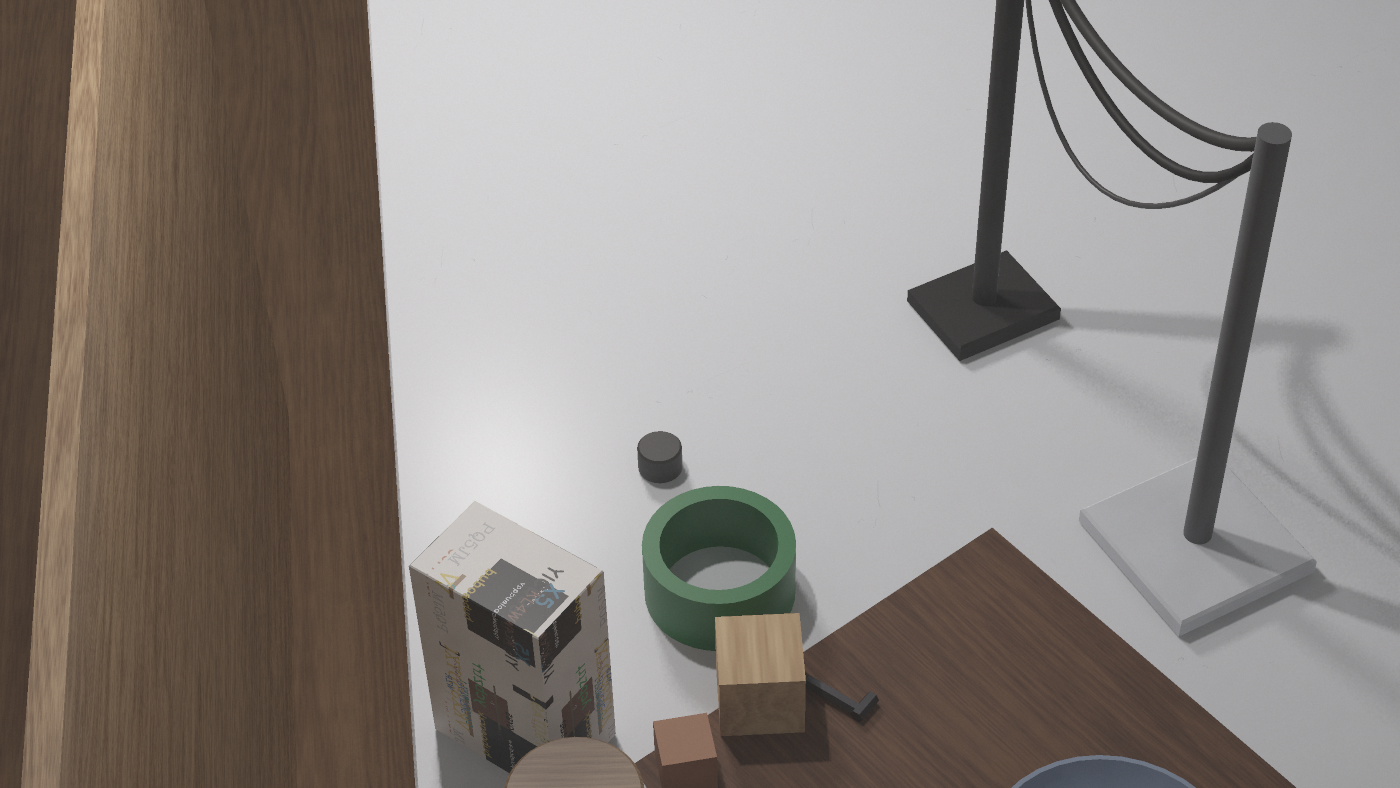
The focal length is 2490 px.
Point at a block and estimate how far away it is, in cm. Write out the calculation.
Position in the image: (760, 674)
Opposite edges: (758, 615), (763, 733)
Size in the image = √((763 − 758)² + (733 − 615)²) = 118 px
True size ≈ 7.3 cm
Depth = focal length × true size ÷ size in the image = 2490 × 7.3 ÷ 118 = 154.0 cm
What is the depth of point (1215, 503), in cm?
159.4
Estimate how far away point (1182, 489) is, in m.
1.654
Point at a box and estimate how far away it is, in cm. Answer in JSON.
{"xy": [512, 638], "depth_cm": 141.2}
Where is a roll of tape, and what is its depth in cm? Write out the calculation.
Position in the image: (716, 528)
Opposite edges: (643, 568), (795, 568)
Size in the image = 795 − 643 = 152 px
True size ≈ 9.6 cm
Depth = focal length × true size ÷ size in the image = 2490 × 9.6 ÷ 152 = 157.3 cm
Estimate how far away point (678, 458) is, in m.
1.677
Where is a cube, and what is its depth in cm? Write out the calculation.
Position in the image: (685, 752)
Opposite edges: (656, 758), (714, 749)
Size in the image = √((714 − 656)² + (758 − 749)²) = 59 px
True size ≈ 3.5 cm
Depth = focal length × true size ÷ size in the image = 2490 × 3.5 ÷ 59 = 147.7 cm
